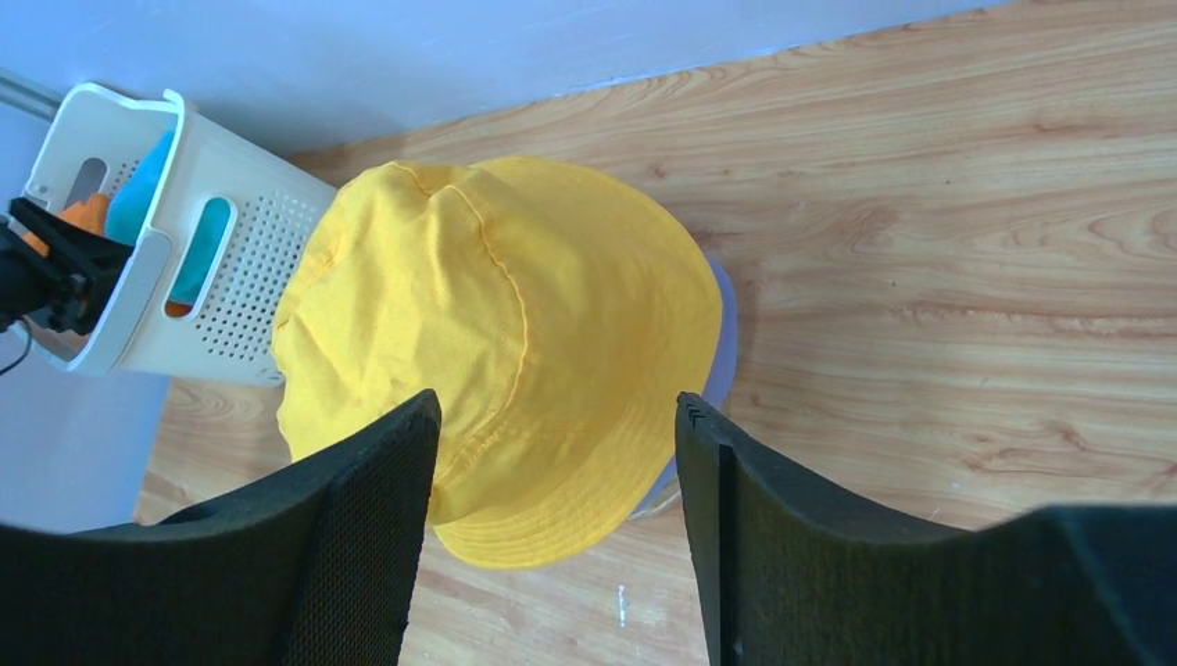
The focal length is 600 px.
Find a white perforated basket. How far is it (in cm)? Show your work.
Pixel: (206, 346)
Opposite edges: (130, 367), (201, 116)
Apparent size = √((201 - 130)² + (367 - 116)²) = 261 px
True size ≈ 23.1 cm
Depth = focal length × true size / apparent size = 600 × 23.1 / 261 = 53.1 cm
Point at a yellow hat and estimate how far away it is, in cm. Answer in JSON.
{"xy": [504, 285], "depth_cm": 22.4}
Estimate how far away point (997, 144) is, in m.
0.349
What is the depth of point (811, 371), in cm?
37.6
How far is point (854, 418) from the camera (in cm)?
35.6
